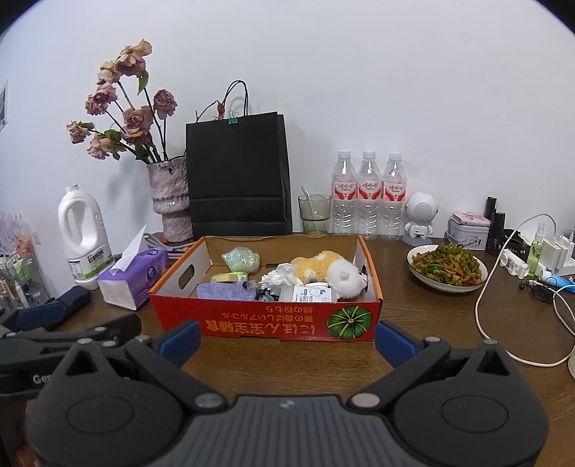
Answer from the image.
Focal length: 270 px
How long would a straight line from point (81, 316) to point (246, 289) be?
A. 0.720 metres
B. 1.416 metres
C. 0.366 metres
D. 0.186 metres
C
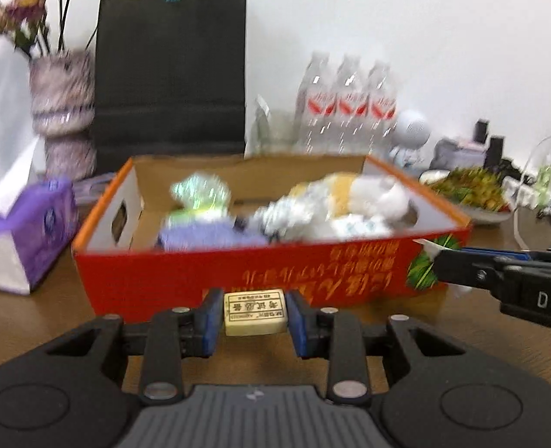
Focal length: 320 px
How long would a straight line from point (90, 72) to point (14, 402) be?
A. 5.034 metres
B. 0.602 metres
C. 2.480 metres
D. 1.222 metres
B
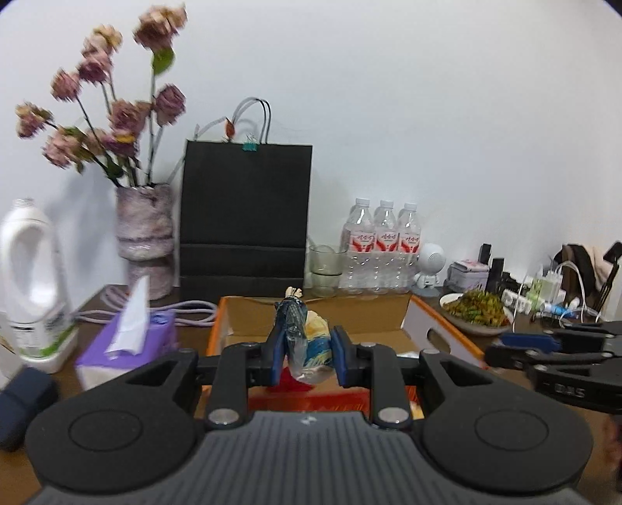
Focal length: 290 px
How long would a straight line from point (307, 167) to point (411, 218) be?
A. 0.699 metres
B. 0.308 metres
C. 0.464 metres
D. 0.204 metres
B
